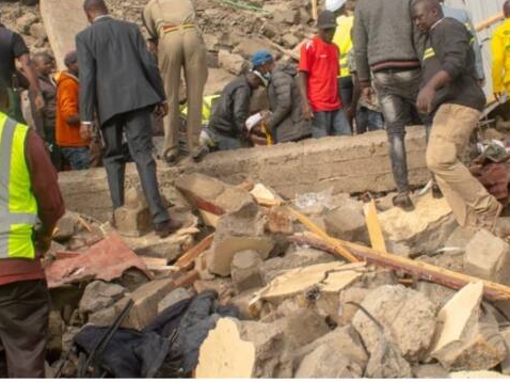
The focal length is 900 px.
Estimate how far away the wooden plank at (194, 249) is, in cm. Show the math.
Endpoints: (176, 268), (214, 235)
True size ≈ 35.8 cm
Size in the image = √((214 − 176)² + (268 − 235)²) = 50 px
Distance from the camera = focal length × true size / size in the image = 900 × 35.8 / 50 = 644.4 cm
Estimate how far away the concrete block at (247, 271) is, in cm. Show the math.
Endpoints: (246, 249), (246, 291)
True size ≈ 27.0 cm
Size in the image = 291 − 249 = 42 px
Distance from the camera = focal length × true size / size in the image = 900 × 27.0 / 42 = 578.6 cm
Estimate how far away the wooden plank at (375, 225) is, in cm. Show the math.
Endpoints: (367, 202), (381, 251)
True size ≈ 36.7 cm
Size in the image = √((381 − 367)² + (251 − 202)²) = 51 px
Distance from the camera = focal length × true size / size in the image = 900 × 36.7 / 51 = 647.6 cm
